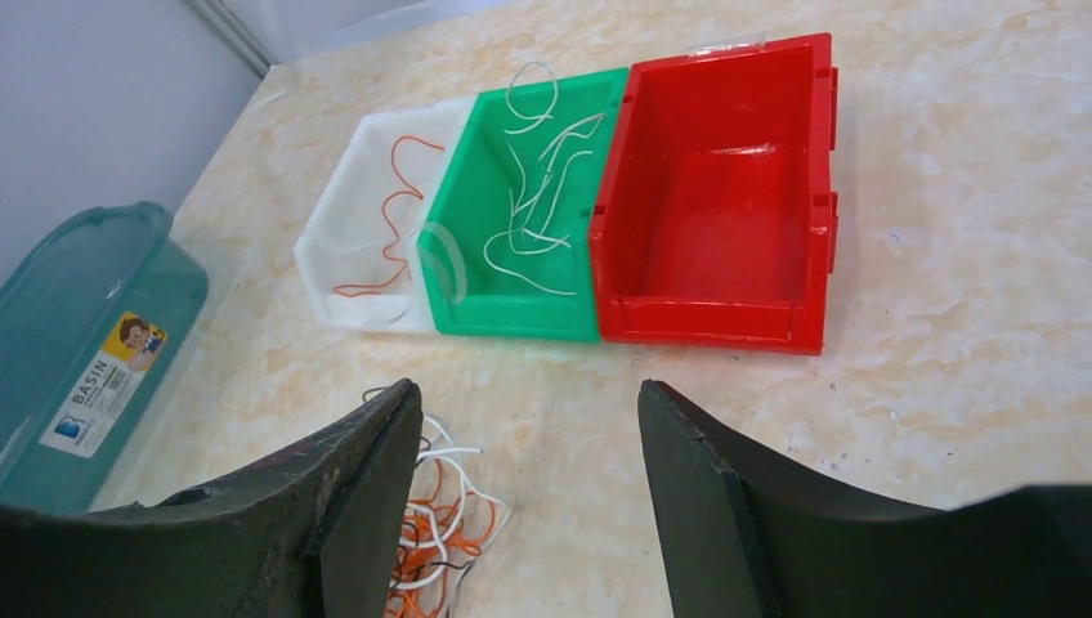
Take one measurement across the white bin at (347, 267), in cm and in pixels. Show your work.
Physical span ≈ 18.6 cm
Opposite edges: (357, 330), (396, 111)
Apparent span = sqrt((396 - 357)^2 + (330 - 111)^2) = 222 px
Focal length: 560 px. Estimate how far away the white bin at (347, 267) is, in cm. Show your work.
Distance from the camera = focal length * physical span / apparent span = 560 * 18.6 / 222 = 46.9 cm
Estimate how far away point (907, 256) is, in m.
0.313
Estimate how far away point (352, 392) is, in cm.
43.5
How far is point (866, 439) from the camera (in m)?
0.277
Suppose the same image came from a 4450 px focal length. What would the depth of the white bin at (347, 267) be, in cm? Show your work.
Distance from the camera = focal length * physical span / apparent span = 4450 * 18.6 / 222 = 372.8 cm
